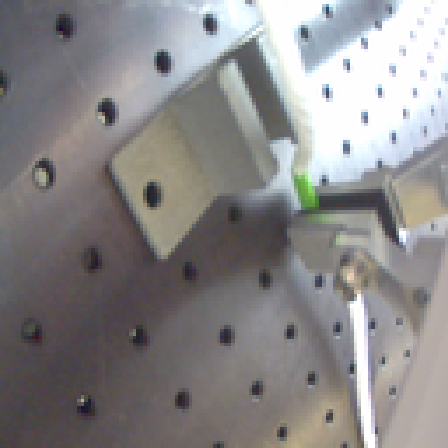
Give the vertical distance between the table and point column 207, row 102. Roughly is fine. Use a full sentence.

Measured up from the table, point column 207, row 102 is at 2 centimeters.

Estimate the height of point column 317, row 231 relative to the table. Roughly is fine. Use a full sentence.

Point column 317, row 231 is 3 centimeters above the table.

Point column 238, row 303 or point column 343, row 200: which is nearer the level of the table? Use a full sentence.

Of point column 238, row 303 and point column 343, row 200, point column 238, row 303 is lower.

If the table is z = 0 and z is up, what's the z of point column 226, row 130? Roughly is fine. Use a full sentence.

Point column 226, row 130 is 2 centimeters above the table.

